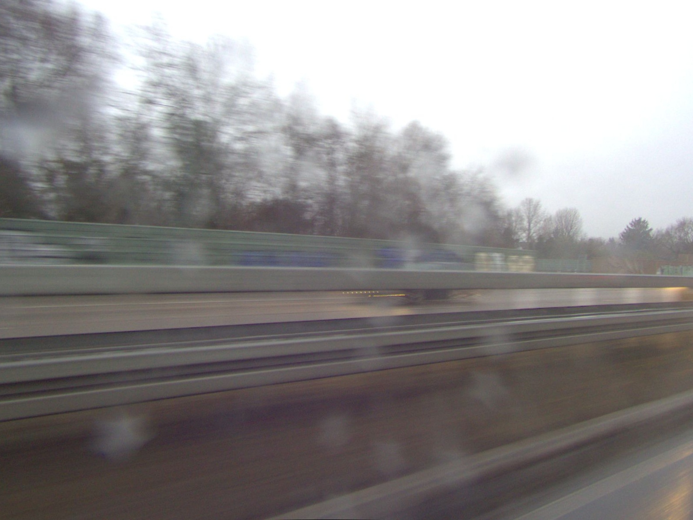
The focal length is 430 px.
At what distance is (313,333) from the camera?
3846 mm

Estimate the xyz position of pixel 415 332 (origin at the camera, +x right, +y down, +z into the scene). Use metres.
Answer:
(0.61, 0.62, 3.83)

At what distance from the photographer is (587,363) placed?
20.2 ft

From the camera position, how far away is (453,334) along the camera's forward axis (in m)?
4.07

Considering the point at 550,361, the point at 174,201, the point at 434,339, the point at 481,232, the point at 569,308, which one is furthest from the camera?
the point at 481,232

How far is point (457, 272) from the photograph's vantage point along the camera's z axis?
4412mm

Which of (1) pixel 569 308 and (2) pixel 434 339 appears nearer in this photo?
(2) pixel 434 339

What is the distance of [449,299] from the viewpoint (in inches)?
172

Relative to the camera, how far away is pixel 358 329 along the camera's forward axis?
13.4 feet

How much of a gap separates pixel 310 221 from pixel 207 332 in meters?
18.7

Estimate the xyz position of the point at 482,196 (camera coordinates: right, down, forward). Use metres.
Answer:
(10.38, -4.70, 33.10)

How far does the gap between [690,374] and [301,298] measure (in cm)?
564

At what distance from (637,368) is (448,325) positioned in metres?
3.51

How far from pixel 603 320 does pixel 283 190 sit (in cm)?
2200

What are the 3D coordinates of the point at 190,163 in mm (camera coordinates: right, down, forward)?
(-7652, -4528, 20590)

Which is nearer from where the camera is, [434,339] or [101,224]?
[434,339]

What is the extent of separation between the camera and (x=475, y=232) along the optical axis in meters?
34.0

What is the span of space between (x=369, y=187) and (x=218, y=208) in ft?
39.0

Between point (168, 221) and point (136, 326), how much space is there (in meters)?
19.8

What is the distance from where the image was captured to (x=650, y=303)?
7.17 metres

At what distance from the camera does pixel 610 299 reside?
6459 millimetres

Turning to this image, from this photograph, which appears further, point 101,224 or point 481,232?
point 481,232

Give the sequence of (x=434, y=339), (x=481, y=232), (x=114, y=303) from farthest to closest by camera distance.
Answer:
1. (x=481, y=232)
2. (x=434, y=339)
3. (x=114, y=303)
